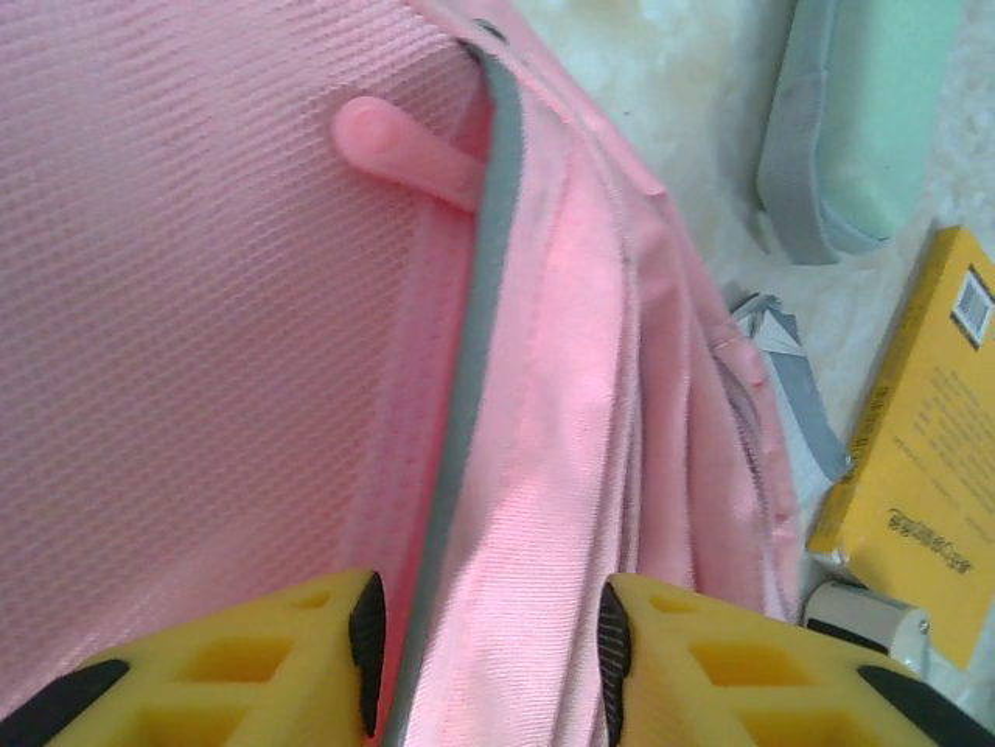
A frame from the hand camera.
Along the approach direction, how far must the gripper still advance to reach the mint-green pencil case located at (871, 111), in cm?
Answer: 20.0
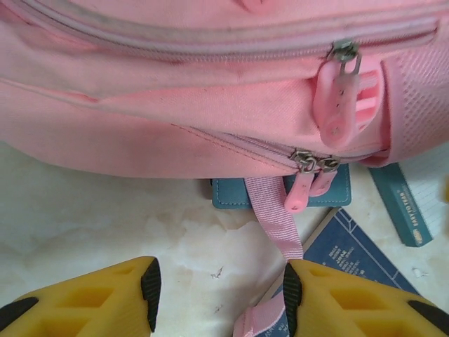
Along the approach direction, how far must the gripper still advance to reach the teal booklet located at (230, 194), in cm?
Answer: 8.1
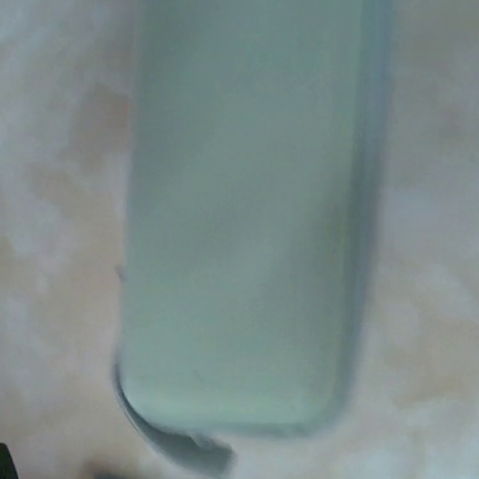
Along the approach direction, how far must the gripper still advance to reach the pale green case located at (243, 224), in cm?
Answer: 6.7
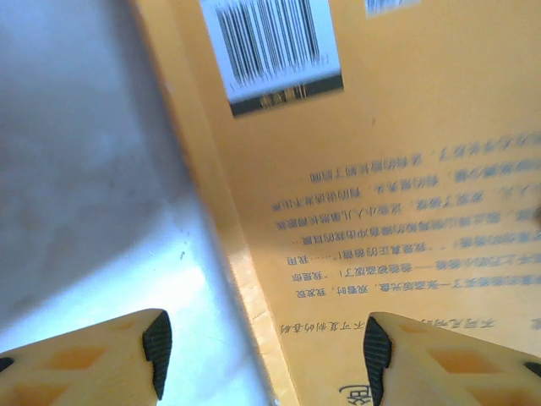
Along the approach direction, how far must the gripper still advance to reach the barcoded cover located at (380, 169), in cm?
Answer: 2.7
